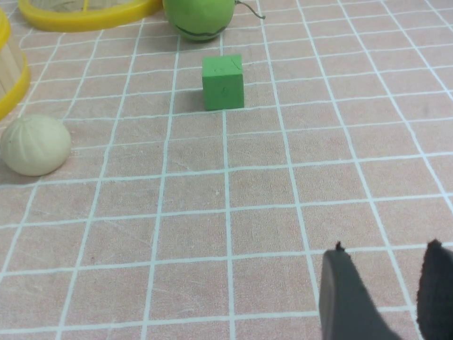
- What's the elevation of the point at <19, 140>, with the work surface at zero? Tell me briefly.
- Measured up from the work surface, the point at <19, 140> is at 0.033 m.
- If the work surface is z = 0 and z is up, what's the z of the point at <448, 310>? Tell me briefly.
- Relative to the work surface, the height of the point at <448, 310> is 0.125 m.
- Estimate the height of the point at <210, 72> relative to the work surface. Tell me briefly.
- Relative to the work surface, the height of the point at <210, 72> is 0.034 m.
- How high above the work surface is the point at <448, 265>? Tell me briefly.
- The point at <448, 265> is 0.133 m above the work surface.
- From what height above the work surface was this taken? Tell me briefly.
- The camera is 0.221 m above the work surface.
